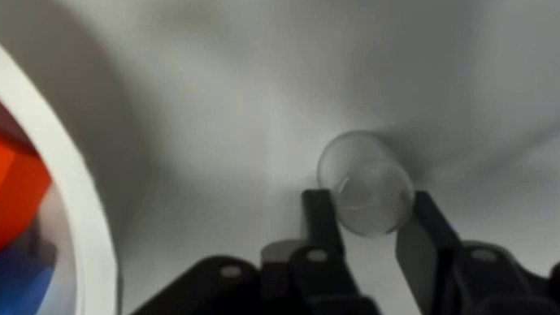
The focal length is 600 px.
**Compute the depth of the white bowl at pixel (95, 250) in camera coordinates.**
~13.2 cm

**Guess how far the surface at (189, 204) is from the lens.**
~19.1 cm

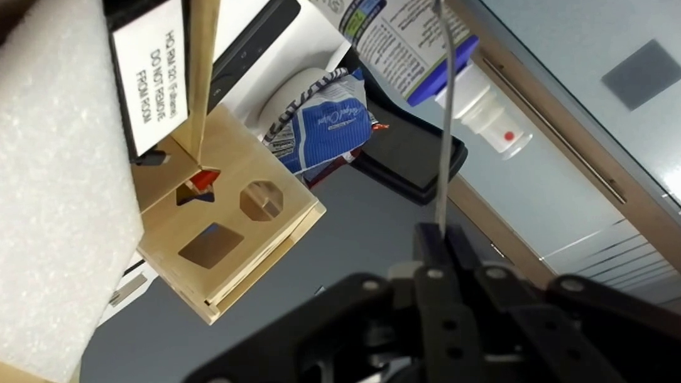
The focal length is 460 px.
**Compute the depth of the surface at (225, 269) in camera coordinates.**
~38.6 cm

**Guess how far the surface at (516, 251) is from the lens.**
~269.8 cm

